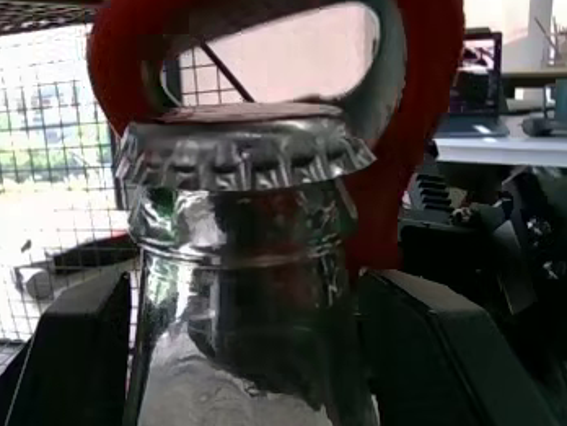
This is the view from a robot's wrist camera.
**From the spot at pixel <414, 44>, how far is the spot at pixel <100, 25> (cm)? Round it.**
4

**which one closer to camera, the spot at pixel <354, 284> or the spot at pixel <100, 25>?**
spot at pixel <100, 25>

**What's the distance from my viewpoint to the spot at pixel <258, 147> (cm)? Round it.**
8

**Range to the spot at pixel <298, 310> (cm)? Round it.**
9

